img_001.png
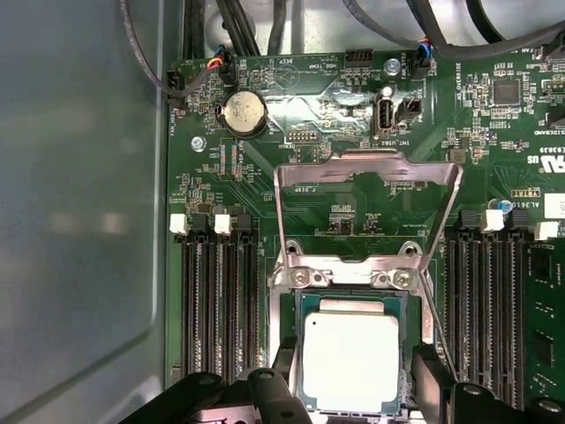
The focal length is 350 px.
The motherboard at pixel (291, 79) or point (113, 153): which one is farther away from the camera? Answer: the motherboard at pixel (291, 79)
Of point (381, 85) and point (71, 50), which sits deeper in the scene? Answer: point (381, 85)
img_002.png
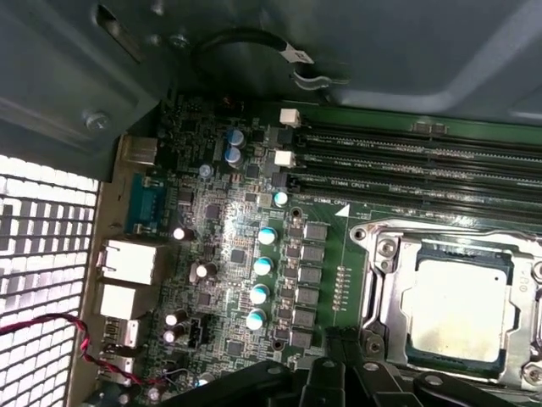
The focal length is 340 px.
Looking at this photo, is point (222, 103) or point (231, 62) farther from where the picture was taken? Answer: point (222, 103)
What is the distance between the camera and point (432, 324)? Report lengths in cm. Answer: 15.1 centimetres
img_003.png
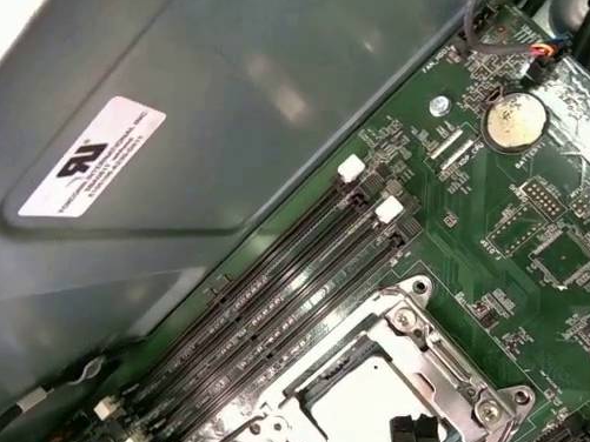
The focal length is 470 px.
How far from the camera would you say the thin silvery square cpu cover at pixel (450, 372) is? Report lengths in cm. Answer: 16.9 centimetres
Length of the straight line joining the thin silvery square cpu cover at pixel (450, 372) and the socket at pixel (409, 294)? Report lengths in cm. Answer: 3.3 centimetres
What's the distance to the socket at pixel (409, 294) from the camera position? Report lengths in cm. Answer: 17.9 centimetres
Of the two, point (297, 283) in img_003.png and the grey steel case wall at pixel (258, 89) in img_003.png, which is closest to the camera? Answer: the grey steel case wall at pixel (258, 89) in img_003.png
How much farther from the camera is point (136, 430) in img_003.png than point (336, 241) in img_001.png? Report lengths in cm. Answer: 3.4 centimetres
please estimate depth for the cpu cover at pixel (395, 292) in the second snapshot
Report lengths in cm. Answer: 15.5 centimetres
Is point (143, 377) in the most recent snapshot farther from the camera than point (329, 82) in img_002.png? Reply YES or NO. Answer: YES
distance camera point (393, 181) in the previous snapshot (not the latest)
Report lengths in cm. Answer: 16.5 centimetres
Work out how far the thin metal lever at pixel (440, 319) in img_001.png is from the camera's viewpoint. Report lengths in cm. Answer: 15.8 centimetres
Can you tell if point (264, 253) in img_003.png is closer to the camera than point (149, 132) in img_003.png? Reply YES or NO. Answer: NO
